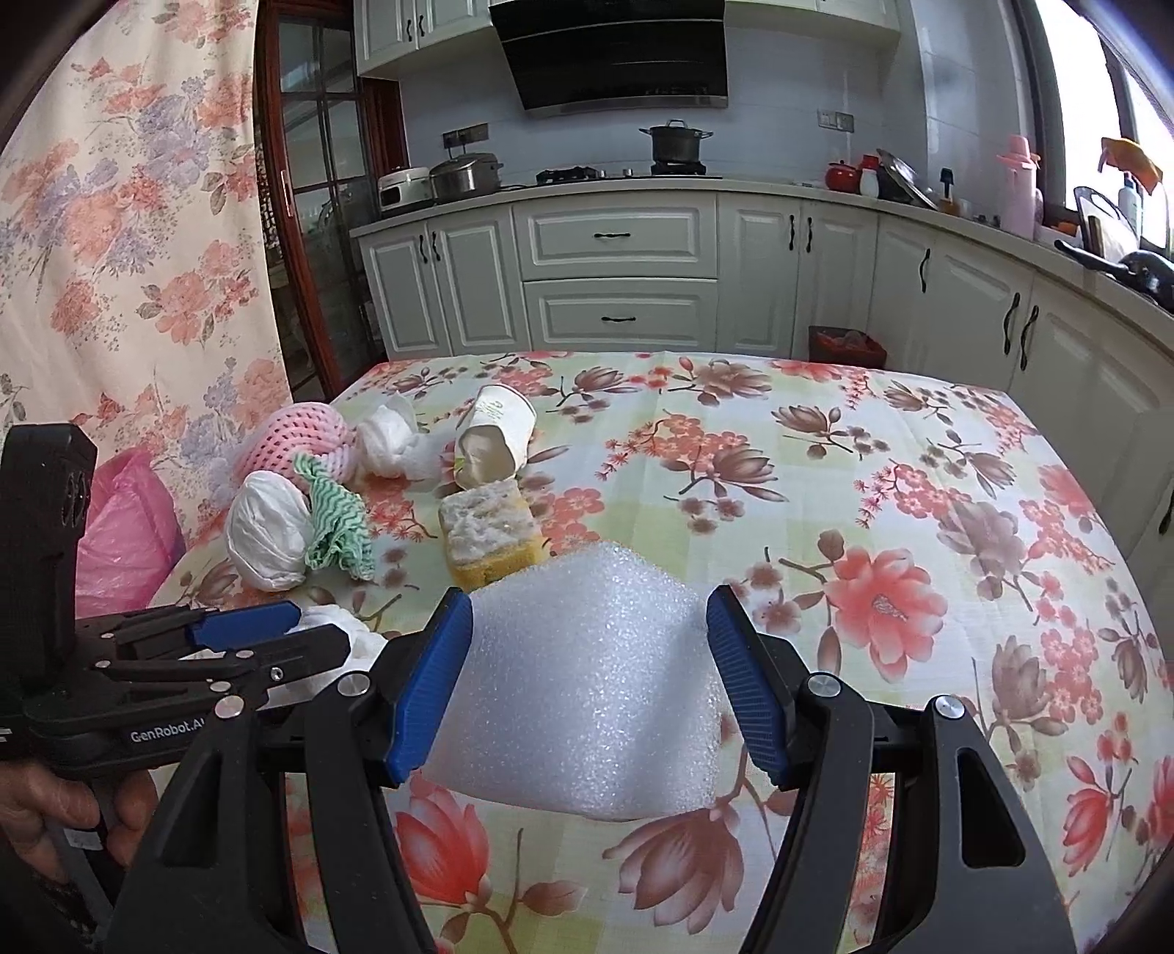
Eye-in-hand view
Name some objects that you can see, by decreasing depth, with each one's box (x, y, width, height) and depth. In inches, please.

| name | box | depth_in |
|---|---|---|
| black cooking pot | [640, 120, 73, 43] | 52.6 |
| white crumpled plastic bag | [355, 394, 63, 84] | 12.0 |
| pink mesh sponge | [234, 402, 123, 90] | 11.6 |
| white paper cup | [454, 384, 82, 105] | 11.1 |
| green striped cloth | [293, 454, 82, 126] | 9.7 |
| yellow sponge | [439, 478, 105, 114] | 9.0 |
| white crumpled plastic bag | [225, 470, 88, 122] | 8.7 |

